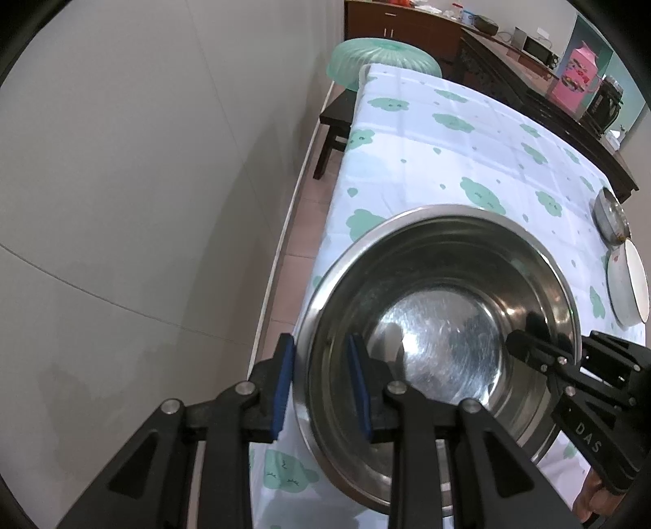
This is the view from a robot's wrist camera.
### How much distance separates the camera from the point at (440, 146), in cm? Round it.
28

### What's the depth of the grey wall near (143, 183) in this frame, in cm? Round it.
25

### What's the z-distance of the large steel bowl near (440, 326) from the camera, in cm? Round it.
16

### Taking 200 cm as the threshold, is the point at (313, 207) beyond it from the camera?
No.

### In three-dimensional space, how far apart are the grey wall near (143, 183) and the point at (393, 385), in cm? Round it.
35

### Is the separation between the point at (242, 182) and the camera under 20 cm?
No.

